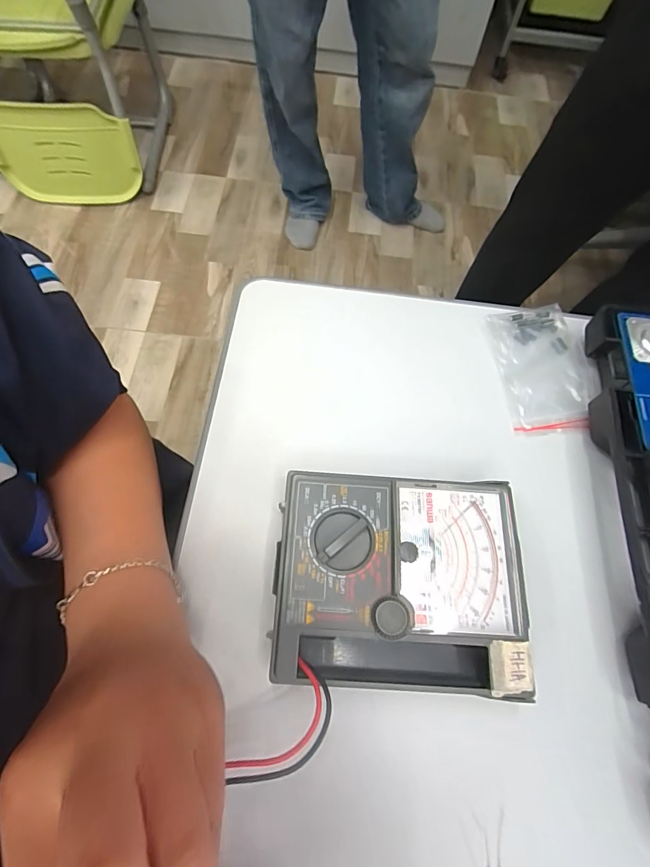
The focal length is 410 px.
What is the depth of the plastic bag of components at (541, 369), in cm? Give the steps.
Endpoints: (528, 309), (561, 430)
Physical size: about 10.2 cm
Size in the image = sqrt((561 - 528)^2 + (430 - 309)^2) = 125 px
Depth = focal length * physical size / size in the image = 410 * 10.2 / 125 = 33.5 cm
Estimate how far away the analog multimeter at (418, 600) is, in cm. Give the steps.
Endpoints: (271, 590), (525, 590)
Physical size: about 16.2 cm
Size in the image = 525 - 271 = 254 px
Depth = focal length * physical size / size in the image = 410 * 16.2 / 254 = 26.1 cm
